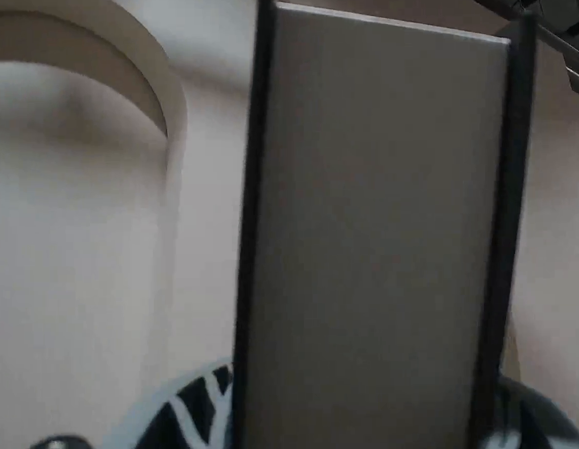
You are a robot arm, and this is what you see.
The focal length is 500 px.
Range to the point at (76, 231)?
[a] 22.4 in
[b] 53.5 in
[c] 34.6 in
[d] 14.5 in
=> b
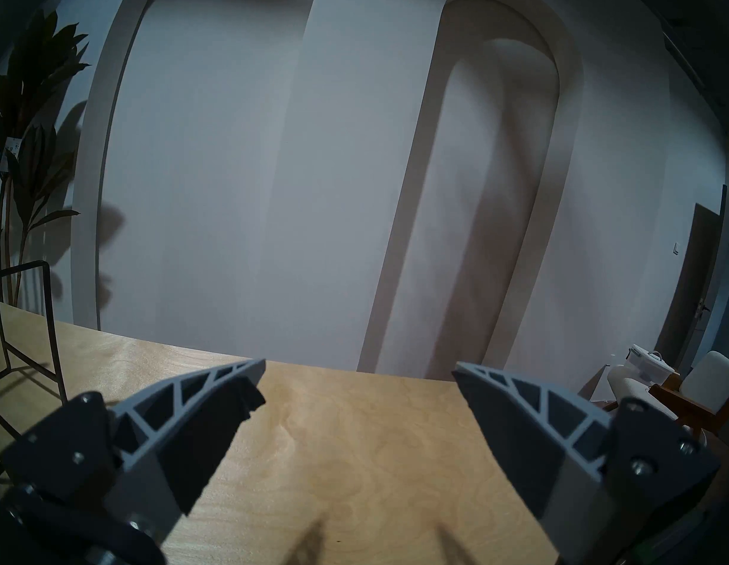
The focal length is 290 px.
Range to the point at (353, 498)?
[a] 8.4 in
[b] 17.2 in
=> a
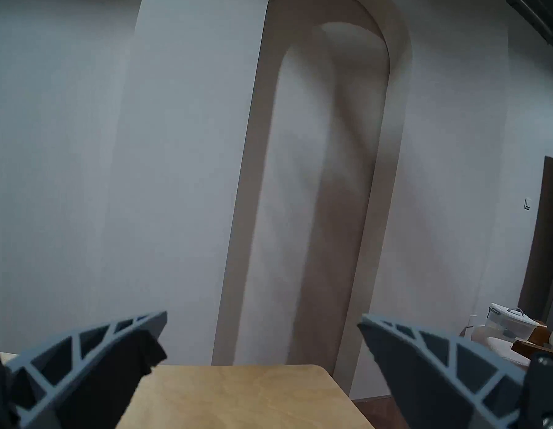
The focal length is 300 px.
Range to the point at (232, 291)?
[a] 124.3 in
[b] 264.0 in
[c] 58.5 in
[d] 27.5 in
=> c
